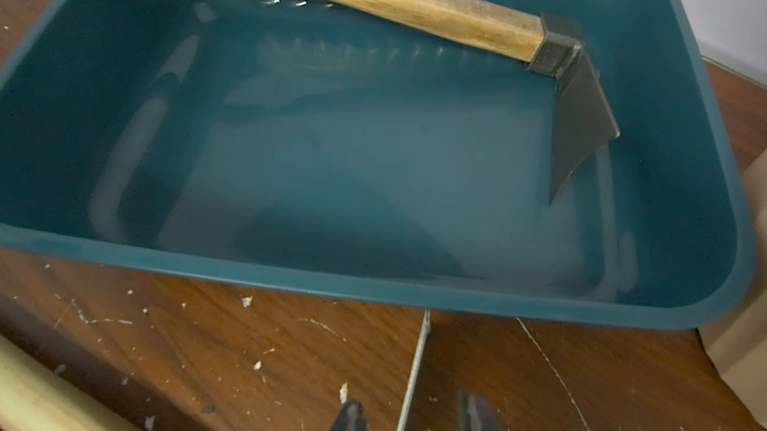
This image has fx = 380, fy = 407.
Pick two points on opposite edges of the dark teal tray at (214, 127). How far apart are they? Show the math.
True span ≈ 34.6 cm
Edges: (10, 58), (729, 148)
Span in the image = √((729 - 10)² + (148 - 58)²) = 725 px
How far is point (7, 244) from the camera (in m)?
0.151
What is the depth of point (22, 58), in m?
0.184
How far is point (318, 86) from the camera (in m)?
0.286
